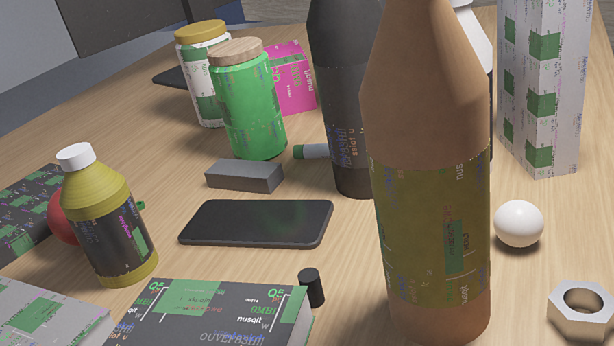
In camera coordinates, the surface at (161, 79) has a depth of 41.1 inches.
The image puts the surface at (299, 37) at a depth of 45.7 inches.
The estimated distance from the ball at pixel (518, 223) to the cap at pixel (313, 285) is 6.9 inches.
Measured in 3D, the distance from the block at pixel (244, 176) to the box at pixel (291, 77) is 8.8 inches.
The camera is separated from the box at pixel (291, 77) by 29.4 inches.
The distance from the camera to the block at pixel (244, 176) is 23.0 inches.
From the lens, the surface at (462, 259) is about 12.5 inches away.
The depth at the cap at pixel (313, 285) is 15.8 inches.
